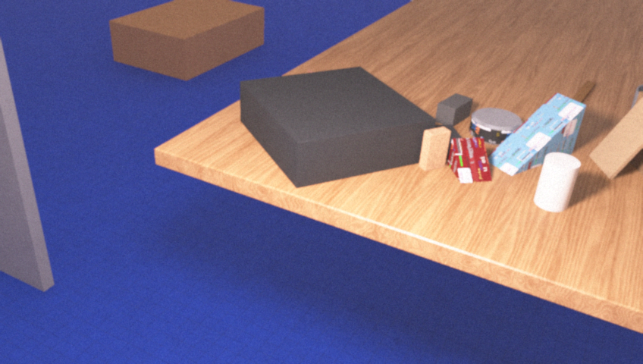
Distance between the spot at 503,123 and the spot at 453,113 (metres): 0.09m
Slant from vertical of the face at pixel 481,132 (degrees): 0°
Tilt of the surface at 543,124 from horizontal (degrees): 31°
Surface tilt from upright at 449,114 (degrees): 0°
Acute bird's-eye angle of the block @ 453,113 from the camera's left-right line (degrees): 51°
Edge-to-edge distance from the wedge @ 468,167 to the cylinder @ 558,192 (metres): 0.07m
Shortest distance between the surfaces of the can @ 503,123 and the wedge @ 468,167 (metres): 0.07m
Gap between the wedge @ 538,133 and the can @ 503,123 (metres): 0.01m
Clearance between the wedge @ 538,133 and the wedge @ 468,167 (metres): 0.02m
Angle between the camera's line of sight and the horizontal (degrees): 31°
